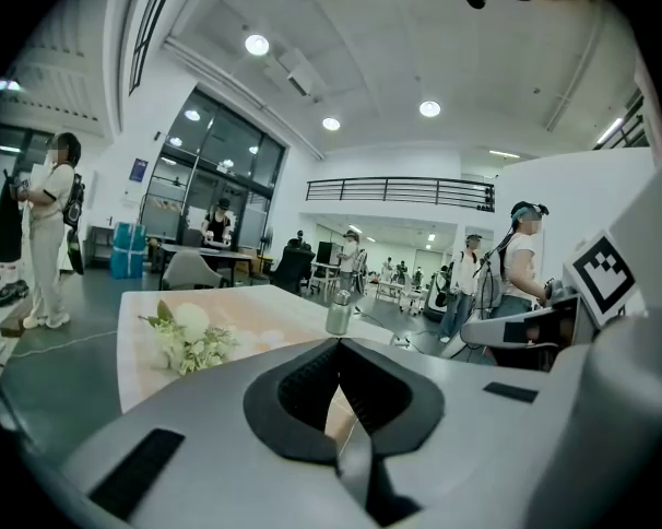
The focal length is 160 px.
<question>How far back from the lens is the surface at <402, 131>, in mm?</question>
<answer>3739</answer>
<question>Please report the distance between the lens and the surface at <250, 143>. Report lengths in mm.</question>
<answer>3933</answer>
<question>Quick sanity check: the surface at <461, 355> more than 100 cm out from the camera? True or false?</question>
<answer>True.</answer>
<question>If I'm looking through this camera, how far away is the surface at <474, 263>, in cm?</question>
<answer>196.8</answer>
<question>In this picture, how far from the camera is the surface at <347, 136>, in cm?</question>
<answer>452.8</answer>
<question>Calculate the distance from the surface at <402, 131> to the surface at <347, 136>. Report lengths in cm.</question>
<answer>176.6</answer>
